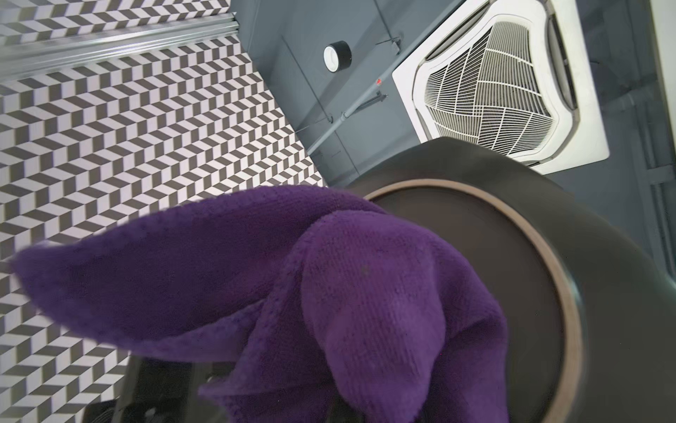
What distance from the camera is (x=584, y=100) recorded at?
31.33 inches

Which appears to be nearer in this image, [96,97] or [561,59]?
[96,97]

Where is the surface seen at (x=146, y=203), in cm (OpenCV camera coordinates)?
(-44.2, -2.8, 52.2)

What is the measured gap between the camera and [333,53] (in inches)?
47.14

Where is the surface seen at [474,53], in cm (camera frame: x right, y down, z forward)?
(47.8, -57.0, 87.9)

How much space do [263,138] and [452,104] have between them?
0.813 meters

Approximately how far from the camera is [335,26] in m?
1.408

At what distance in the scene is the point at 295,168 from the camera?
713 mm

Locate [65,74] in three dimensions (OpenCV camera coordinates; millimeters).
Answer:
(-544, -258, 458)

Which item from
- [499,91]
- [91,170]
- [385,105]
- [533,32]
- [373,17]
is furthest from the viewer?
[385,105]

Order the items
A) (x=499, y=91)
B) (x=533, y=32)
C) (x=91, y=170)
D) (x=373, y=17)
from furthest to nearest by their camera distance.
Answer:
1. (x=373, y=17)
2. (x=499, y=91)
3. (x=533, y=32)
4. (x=91, y=170)

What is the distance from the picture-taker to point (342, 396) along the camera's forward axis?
66 millimetres

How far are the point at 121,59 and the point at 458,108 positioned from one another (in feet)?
3.580

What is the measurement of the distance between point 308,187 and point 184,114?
2.108 feet

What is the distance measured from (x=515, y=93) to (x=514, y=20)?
0.709ft

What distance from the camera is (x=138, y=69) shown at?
0.518 m

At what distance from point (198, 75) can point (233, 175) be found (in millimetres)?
238

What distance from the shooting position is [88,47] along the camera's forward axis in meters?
0.461

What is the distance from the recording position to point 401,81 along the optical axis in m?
1.079

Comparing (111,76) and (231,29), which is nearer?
(111,76)

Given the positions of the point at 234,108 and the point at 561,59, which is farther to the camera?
the point at 561,59

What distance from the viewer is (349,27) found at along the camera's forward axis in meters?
1.362

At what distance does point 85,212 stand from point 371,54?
1426mm
